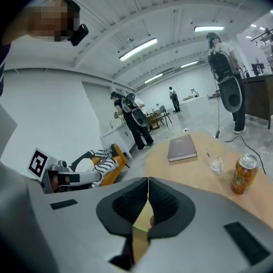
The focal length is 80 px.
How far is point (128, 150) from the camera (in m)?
1.96
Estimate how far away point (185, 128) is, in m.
2.13
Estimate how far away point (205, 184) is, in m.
0.24
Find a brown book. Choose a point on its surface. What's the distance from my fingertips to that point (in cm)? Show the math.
Where the fingertips would meet: at (143, 174), depth ~ 10.7 cm
Brown book: at (182, 147), depth ~ 48.1 cm
Ahead = object depth - fingertip depth = 48.1 - 10.7 = 37.4 cm
Right of the fingertips ~ 22.2 cm
Down from the fingertips ~ 1.6 cm
Total distance = sqrt(ahead**2 + right**2 + down**2) = sqrt(37.4**2 + 22.2**2 + 1.6**2) = 43.5 cm
